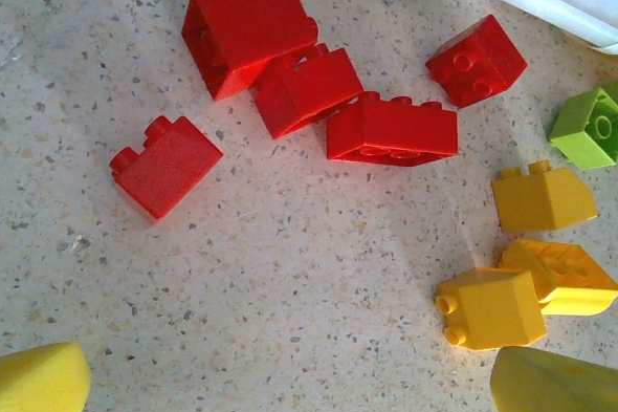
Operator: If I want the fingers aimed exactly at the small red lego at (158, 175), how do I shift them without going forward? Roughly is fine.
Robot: 42 mm left / 25 mm up
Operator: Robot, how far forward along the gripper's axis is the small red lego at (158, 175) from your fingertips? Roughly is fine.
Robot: about 54 mm
